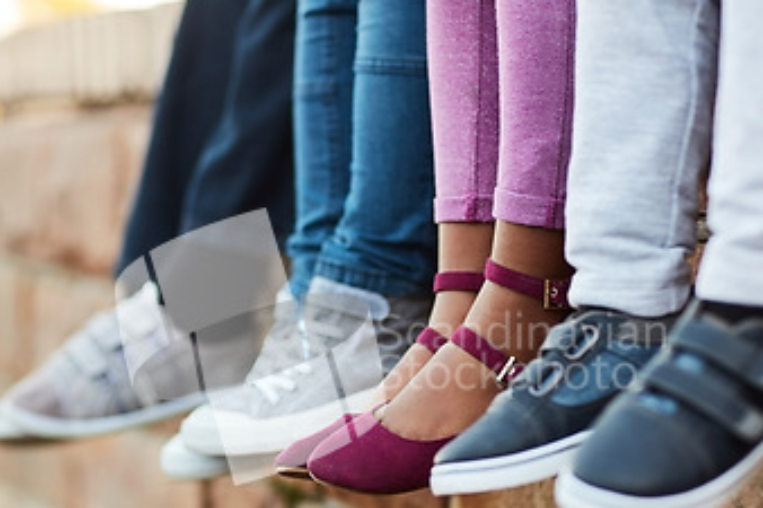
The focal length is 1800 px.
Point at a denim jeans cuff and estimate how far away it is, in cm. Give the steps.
Pixel: (371, 281)
Edge pixels: (317, 269), (427, 292)
Size in the image = sqrt((427 - 317)**2 + (292 - 269)**2) = 112 px
Physical size ~ 7.7 cm
Depth = focal length * physical size / size in the image = 1800 * 7.7 / 112 = 123.8 cm
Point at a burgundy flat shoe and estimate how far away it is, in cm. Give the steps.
Pixel: (409, 457)
Edge pixels: (332, 486), (563, 281)
Size in the image = sqrt((563 - 332)**2 + (486 - 281)**2) = 309 px
Physical size ~ 19.0 cm
Depth = focal length * physical size / size in the image = 1800 * 19.0 / 309 = 110.7 cm
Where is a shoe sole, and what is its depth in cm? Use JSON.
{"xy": [680, 502], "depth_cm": 94.3}
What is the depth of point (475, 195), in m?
1.14
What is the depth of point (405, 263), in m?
1.23
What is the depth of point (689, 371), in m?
0.95
